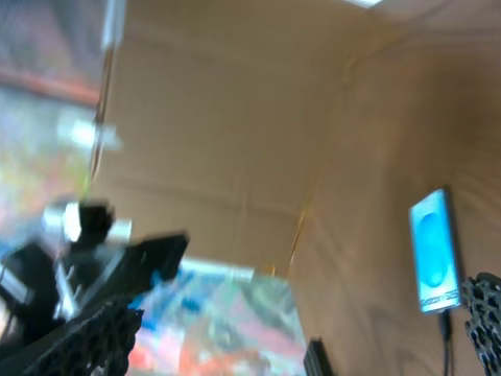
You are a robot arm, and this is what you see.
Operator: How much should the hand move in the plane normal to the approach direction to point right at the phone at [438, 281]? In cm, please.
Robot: It's 17.2 centimetres right and 18.9 centimetres down in the gripper's frame.
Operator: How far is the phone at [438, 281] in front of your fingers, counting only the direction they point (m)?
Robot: 0.237 metres ahead.
